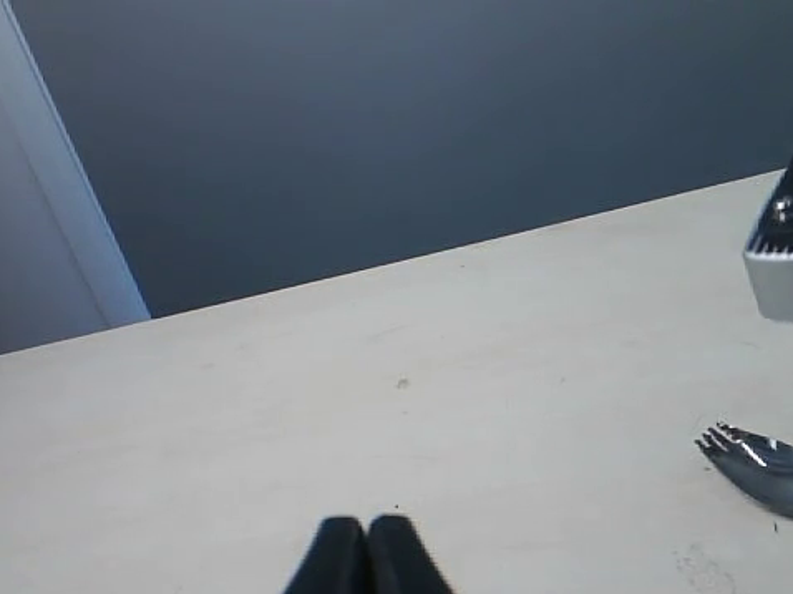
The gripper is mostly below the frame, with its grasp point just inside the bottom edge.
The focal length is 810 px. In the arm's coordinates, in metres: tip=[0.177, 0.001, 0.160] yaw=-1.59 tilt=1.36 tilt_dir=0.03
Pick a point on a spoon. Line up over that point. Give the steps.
Spoon: pixel (782, 478)
Where the gripper would land: below the image
Error right in the image ~ 0.152 m
Error up in the image ~ 0.201 m
Image right, in the arm's axes = (cos(yaw), sin(yaw)) = (cos(-1.59), sin(-1.59)) = (-0.019, -1.000)
Image up, in the arm's axes = (-sin(yaw), cos(yaw)) = (1.000, -0.019)
Move = error right * image right + error up * image up = 0.152 * (-0.019, -1.000) + 0.201 * (1.000, -0.019) = (0.198, -0.156) m
Target = tip + move = (0.177, 0.001) + (0.198, -0.156) = (0.375, -0.155) m
Length of the move = sqrt(0.198**2 + (-0.156)**2) = 0.252 m
Lined up to begin with (within 0.02 m)? 0.252 >= 0.02, so no
